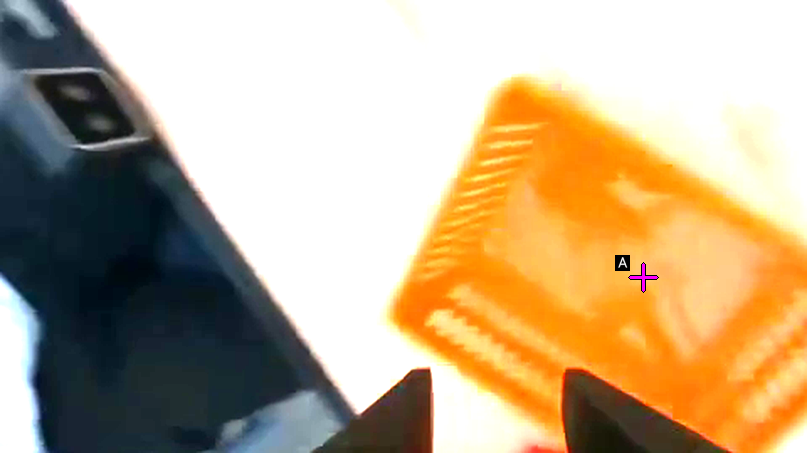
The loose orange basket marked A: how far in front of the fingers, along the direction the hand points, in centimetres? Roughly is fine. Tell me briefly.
Looks like 13 cm.
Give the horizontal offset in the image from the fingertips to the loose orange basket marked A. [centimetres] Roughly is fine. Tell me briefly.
7 cm right.
